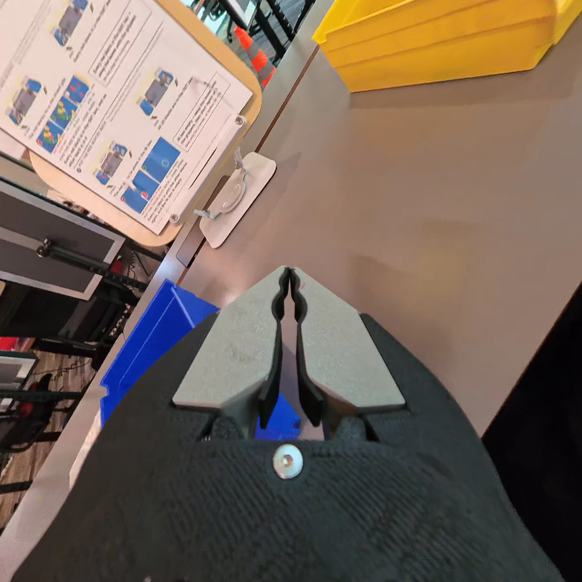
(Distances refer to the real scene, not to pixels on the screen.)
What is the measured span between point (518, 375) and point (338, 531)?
215 mm

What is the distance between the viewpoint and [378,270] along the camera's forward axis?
28.2 cm

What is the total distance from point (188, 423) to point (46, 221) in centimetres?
89.7

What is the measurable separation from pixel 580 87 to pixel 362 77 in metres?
0.27

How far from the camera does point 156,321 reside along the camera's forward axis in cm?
41.5

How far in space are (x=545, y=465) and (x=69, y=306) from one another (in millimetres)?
2408

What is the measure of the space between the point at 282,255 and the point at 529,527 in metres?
0.42

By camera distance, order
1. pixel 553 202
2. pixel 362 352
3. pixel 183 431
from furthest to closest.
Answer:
pixel 553 202 → pixel 362 352 → pixel 183 431

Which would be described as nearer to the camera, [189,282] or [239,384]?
[239,384]

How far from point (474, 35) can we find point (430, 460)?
39.2 centimetres

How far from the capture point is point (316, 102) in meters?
0.49

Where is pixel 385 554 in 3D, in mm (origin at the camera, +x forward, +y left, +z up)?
(39, -15, -42)

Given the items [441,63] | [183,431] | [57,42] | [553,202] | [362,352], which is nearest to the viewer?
[183,431]

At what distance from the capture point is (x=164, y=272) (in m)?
0.68

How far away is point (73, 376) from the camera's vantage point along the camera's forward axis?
3.35 metres

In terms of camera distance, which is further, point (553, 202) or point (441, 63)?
point (441, 63)

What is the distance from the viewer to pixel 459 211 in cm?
24.9

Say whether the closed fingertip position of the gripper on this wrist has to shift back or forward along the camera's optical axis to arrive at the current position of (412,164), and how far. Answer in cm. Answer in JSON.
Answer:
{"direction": "forward", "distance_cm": 15.2}

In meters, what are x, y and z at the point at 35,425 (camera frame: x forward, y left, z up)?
(2.032, 2.122, -1.116)

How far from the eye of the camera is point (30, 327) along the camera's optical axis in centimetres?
165.9

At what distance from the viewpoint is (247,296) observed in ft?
0.35

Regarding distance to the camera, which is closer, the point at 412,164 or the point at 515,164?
the point at 515,164

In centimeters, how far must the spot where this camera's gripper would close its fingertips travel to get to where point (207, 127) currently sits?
37.8

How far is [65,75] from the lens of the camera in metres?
0.36

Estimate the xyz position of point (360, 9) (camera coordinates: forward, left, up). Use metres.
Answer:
(0.384, -0.110, 0.443)

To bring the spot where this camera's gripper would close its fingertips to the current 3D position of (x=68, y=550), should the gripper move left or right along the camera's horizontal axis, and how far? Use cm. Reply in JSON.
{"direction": "left", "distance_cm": 3.6}

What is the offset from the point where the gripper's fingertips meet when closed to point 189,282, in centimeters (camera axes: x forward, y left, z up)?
(40.9, 23.3, 0.4)
